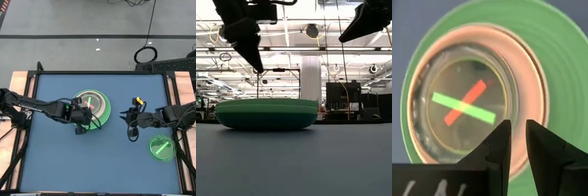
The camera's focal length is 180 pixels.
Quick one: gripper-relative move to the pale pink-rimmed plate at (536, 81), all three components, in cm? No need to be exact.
Right by 2 centimeters, up by 1 centimeter, forward by 8 centimeters.
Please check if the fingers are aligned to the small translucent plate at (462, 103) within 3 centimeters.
No.
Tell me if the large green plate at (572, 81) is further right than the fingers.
Yes.
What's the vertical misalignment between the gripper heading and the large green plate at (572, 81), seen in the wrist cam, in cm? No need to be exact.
Up by 1 centimeter.
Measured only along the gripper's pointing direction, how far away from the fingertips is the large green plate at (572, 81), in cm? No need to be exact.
Around 8 centimeters.
